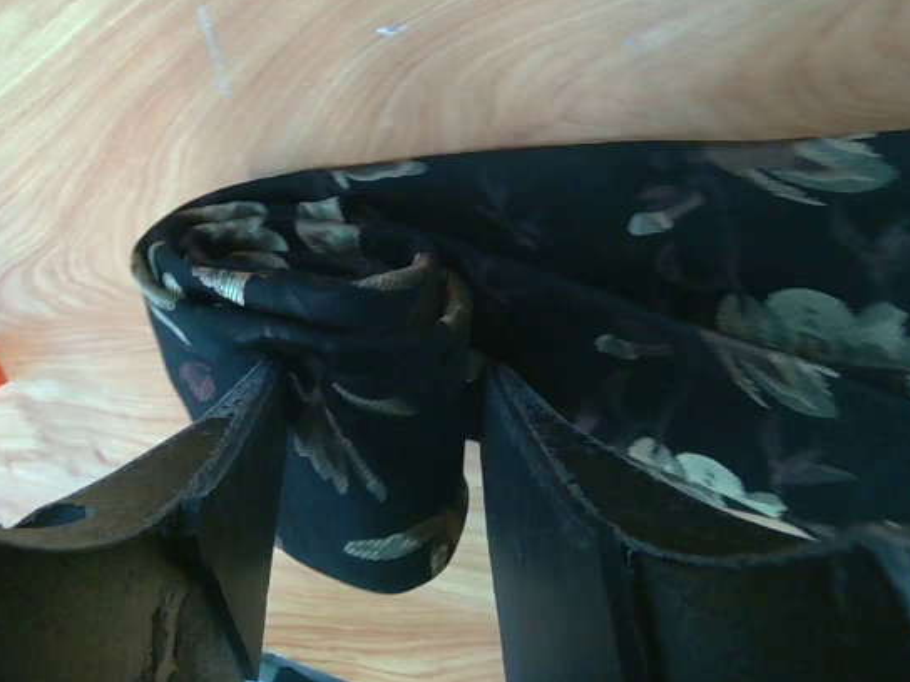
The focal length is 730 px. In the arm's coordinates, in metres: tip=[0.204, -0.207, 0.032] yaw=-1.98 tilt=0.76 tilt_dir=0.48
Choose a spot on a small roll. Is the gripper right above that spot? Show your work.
Small roll: pixel (340, 286)
Where the gripper would land: (386, 376)
Offset right in the picture ≈ 0.001 m
Offset up in the picture ≈ 0.027 m
Picture right, in the arm's axes = (cos(yaw), sin(yaw)) = (cos(-1.98), sin(-1.98)) = (-0.398, -0.917)
Picture up, in the arm's axes = (-sin(yaw), cos(yaw)) = (0.917, -0.398)
Move = offset right × picture right + offset up × picture up = 0.001 × (-0.398, -0.917) + 0.027 × (0.917, -0.398) = (0.024, -0.012) m
Goal = tip + move = (0.204, -0.207) + (0.024, -0.012) = (0.228, -0.219) m
Length of the move = √(0.024² + (-0.012)²) = 0.027 m
Lined up (within 0.02 m)? 0.027 ≥ 0.02, so no
